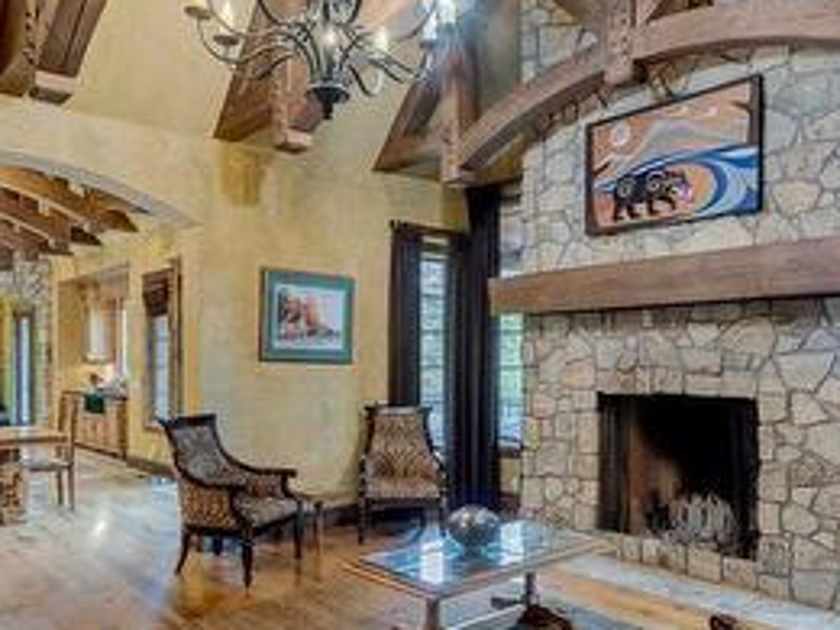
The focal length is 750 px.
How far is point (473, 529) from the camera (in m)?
3.439
